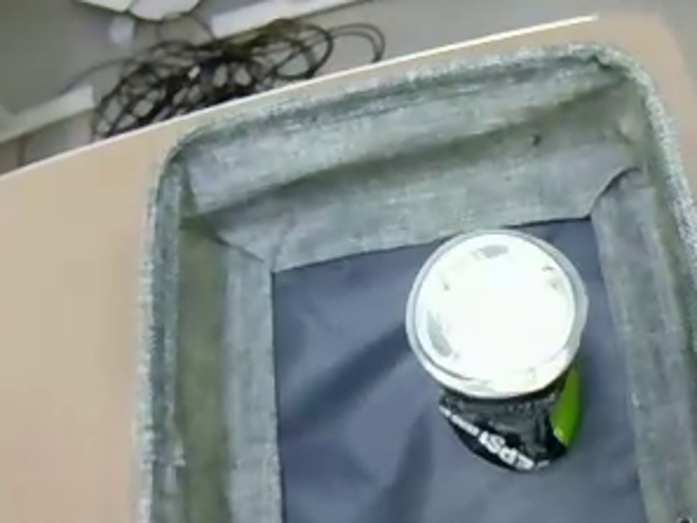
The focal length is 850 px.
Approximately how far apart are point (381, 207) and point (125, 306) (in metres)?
0.154

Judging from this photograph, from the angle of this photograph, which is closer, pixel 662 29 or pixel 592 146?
pixel 592 146

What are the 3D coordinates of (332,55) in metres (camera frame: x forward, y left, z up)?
(1.578, 0.033, 0.390)

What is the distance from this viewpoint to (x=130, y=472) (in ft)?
1.355

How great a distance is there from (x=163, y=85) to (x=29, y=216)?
1.181m

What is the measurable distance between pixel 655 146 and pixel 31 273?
0.354m

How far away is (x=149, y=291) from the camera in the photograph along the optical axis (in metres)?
0.353

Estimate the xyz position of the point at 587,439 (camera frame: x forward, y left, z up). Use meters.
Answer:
(0.351, -0.103, -0.076)

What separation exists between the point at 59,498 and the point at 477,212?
25.9cm

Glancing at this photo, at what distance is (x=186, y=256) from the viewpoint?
1.288 feet

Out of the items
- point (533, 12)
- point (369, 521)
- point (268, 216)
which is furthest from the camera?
point (533, 12)

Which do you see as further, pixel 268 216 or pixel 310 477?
pixel 268 216

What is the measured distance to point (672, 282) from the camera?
34.6 centimetres

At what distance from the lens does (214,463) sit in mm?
382

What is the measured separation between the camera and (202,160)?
1.270 feet

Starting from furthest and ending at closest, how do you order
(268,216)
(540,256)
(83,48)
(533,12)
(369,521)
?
(83,48) → (533,12) → (268,216) → (369,521) → (540,256)

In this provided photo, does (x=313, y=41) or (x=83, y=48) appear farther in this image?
(x=83, y=48)

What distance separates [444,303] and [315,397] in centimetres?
14.5

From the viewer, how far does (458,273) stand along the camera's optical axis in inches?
10.54

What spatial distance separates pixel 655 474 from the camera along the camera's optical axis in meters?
0.334

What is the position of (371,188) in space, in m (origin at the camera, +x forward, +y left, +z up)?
(0.406, -0.011, 0.035)

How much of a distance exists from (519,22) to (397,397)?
4.151 feet

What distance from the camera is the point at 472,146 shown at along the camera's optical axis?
1.270 feet
